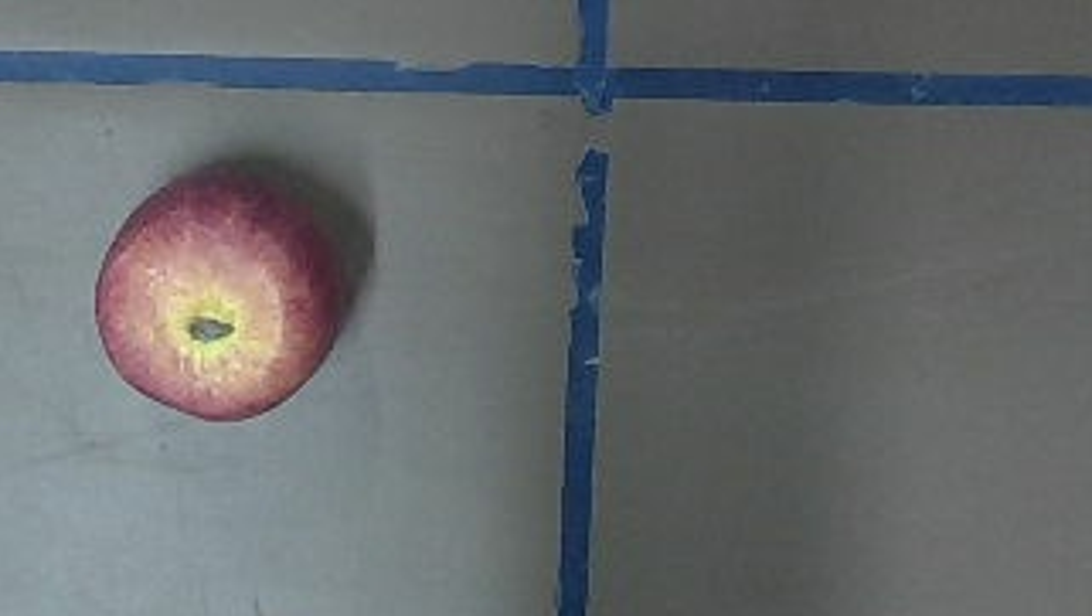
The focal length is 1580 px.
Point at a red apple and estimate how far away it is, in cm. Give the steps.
Location: (219, 290)
Opposite edges: (154, 396), (290, 192)
Size in the image = sqrt((290 - 154)**2 + (396 - 192)**2) = 245 px
Actual size ~ 7.3 cm
Depth = focal length * actual size / size in the image = 1580 * 7.3 / 245 = 47.1 cm
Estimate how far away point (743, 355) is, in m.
0.517
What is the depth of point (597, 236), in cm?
51.2
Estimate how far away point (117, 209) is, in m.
0.513
